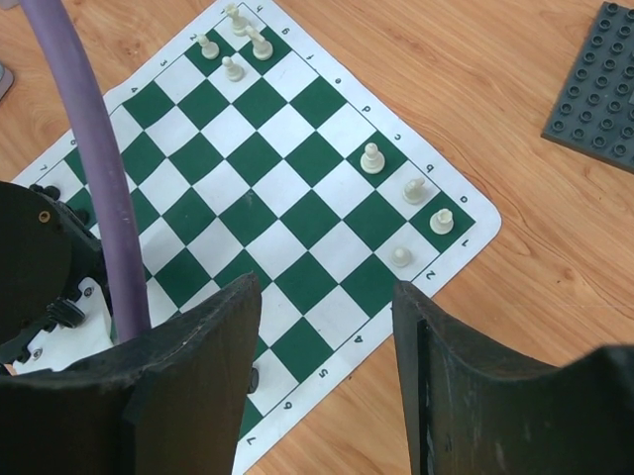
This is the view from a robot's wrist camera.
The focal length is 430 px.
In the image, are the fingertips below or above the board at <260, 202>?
below
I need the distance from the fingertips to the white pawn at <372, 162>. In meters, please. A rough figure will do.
about 0.21m
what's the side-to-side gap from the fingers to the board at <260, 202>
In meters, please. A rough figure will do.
0.06m to the left
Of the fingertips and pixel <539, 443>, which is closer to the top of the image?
the fingertips
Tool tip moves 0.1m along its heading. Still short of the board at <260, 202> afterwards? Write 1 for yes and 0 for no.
1
